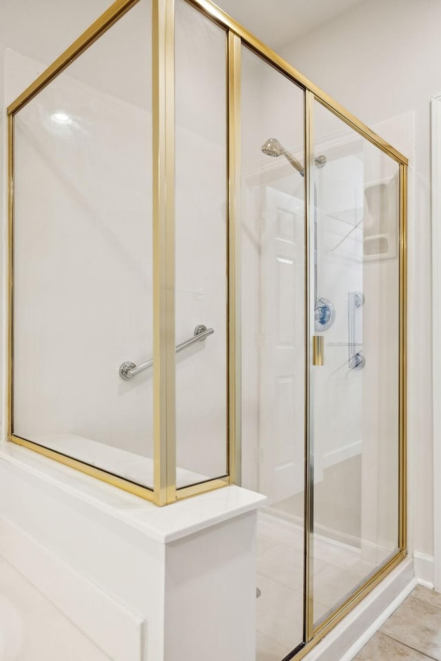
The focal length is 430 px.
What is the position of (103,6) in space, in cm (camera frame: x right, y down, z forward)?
(-48, -133, 178)

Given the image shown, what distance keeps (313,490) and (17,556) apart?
0.92 m

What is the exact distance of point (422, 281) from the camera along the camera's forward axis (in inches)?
78.4

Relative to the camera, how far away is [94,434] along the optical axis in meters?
1.26

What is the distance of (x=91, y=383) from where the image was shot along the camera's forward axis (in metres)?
1.30

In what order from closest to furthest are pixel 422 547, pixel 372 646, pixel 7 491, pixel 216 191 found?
pixel 216 191, pixel 7 491, pixel 372 646, pixel 422 547

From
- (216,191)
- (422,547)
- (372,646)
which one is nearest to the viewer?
(216,191)

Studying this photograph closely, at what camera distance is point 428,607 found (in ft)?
5.80

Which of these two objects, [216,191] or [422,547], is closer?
[216,191]

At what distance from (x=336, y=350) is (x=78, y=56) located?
50.1 inches

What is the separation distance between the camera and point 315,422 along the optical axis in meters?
1.50

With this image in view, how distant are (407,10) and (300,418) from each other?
2008 mm

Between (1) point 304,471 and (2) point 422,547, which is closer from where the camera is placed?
(1) point 304,471

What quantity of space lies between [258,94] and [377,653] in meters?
1.84

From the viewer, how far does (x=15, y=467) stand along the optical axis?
1.25 meters

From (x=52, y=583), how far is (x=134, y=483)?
1.27 ft

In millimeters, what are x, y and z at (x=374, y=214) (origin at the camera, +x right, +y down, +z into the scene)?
(652, -492, 1840)

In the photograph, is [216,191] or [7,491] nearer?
[216,191]

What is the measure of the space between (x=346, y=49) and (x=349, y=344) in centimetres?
163

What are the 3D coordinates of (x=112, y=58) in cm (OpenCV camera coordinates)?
(-29, -72, 115)

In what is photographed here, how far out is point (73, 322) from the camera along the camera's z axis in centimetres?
131

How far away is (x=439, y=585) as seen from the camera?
1877 millimetres

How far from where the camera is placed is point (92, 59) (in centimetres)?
122
